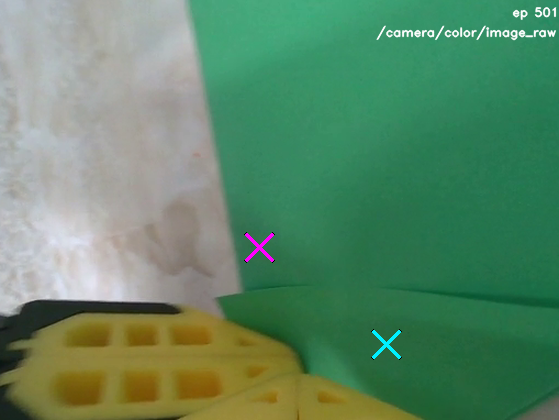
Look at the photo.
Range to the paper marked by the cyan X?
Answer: 3.6 in
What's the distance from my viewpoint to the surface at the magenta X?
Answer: 4.7 in
